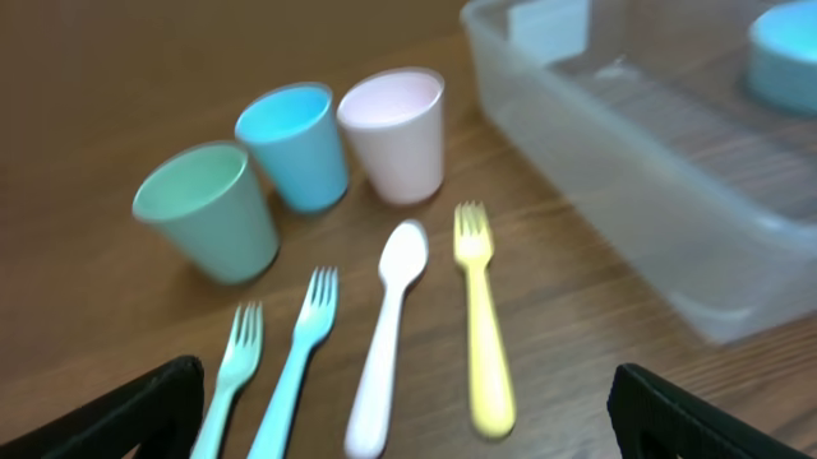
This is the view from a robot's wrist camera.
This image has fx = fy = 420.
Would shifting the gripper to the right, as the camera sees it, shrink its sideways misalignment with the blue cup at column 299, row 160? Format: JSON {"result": "no"}
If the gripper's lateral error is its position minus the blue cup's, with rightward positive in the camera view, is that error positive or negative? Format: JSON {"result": "positive"}
